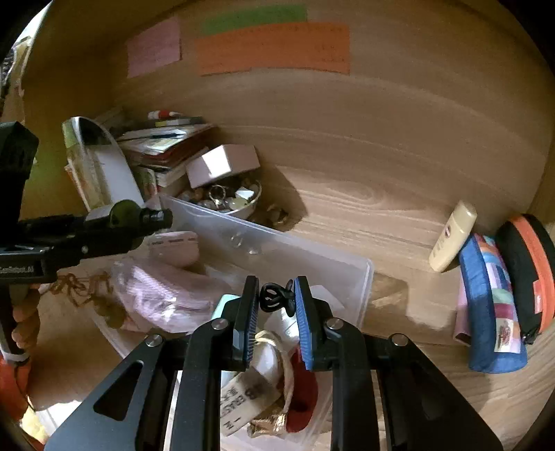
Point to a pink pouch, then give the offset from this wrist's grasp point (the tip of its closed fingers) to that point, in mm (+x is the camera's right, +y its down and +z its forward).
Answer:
(163, 291), offset (-70, 1, -13)

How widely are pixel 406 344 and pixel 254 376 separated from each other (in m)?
0.075

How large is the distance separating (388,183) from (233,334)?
0.833 feet

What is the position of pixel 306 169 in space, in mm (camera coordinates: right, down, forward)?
(43, -83, 279)

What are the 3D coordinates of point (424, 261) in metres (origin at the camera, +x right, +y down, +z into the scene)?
(0.212, 0.043, 0.248)

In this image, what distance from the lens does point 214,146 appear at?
0.306 meters

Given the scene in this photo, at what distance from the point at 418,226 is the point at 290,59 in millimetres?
278

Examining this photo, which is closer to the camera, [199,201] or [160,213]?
[160,213]

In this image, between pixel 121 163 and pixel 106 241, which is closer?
pixel 106 241

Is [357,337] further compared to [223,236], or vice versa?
[223,236]

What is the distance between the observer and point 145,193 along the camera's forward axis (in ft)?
0.859

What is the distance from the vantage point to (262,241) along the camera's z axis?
207mm

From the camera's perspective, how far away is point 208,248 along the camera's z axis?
27.3 cm

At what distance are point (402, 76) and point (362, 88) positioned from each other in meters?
0.051

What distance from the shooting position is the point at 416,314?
192 millimetres

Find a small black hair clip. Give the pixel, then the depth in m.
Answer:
(275,298), 0.118 m

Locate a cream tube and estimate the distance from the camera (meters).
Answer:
(451, 236), 0.196 meters

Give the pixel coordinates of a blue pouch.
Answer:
(492,305)

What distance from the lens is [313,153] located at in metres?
0.261

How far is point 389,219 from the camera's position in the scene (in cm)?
27.1

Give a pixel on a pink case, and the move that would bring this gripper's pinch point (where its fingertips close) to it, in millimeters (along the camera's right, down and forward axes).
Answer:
(173,246), offset (-109, -20, 84)

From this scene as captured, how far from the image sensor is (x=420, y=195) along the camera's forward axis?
0.232 metres

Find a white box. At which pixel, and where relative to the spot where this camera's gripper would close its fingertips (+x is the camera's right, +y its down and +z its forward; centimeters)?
(222,164), offset (-6.1, -11.3, 10.6)
